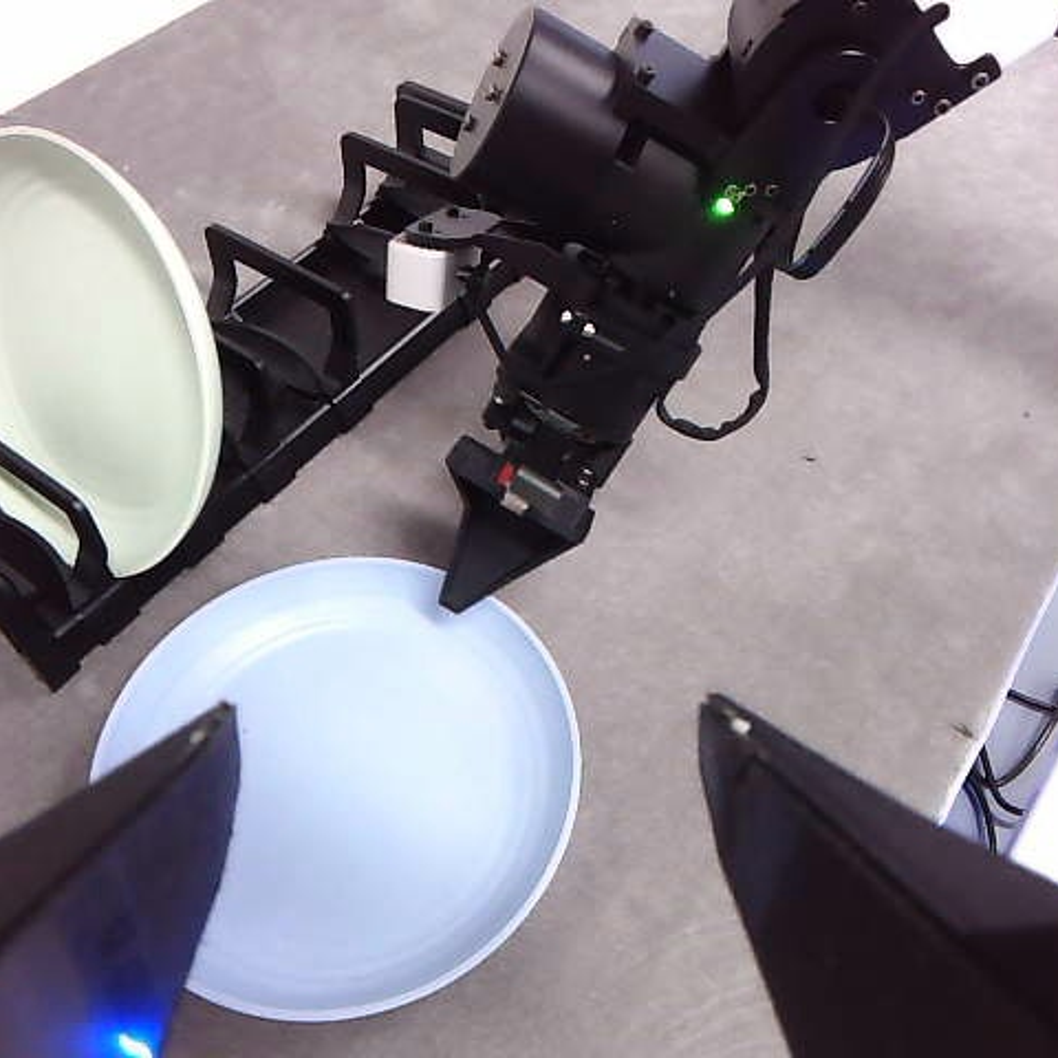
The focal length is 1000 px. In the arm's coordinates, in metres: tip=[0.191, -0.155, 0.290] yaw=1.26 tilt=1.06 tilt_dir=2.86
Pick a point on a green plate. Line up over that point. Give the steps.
Green plate: pixel (73, 340)
Where the gripper would land: below the picture
Error right in the picture ≈ -0.195 m
Error up in the picture ≈ 0.303 m
Picture right, in the arm's axes = (cos(yaw), sin(yaw)) = (cos(1.26), sin(1.26)) = (0.306, 0.952)
Picture up, in the arm's axes = (-sin(yaw), cos(yaw)) = (-0.952, 0.306)
Move = error right × picture right + error up × picture up = -0.195 × (0.306, 0.952) + 0.303 × (-0.952, 0.306) = (-0.348, -0.093) m
Target = tip + move = (0.191, -0.155) + (-0.348, -0.093) = (-0.157, -0.248) m
Distance to move = √((-0.348)² + (-0.093)²) = 0.360 m
Lined up to begin with (within 0.02 m)? 0.360 ≥ 0.02, so no
